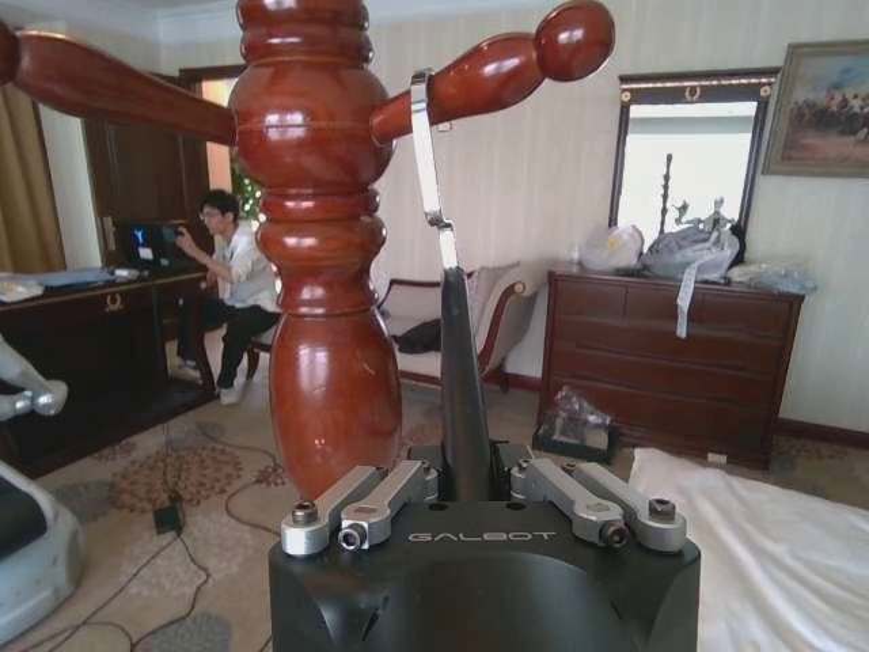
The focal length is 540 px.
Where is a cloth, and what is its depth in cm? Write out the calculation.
Position in the image: (251, 288)
Edge pixels: (236, 230), (253, 305)
Span in the image = sqrt((253 - 236)**2 + (305 - 230)**2) = 77 px
Actual span ~ 47.9 cm
Depth = focal length * actual span / span in the image = 540 * 47.9 / 77 = 335.9 cm
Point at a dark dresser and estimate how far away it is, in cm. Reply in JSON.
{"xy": [698, 394], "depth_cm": 269.5}
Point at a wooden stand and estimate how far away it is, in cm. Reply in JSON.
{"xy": [312, 122], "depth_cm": 25.6}
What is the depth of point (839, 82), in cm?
254.0
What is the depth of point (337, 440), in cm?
31.0
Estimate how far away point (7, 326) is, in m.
2.14
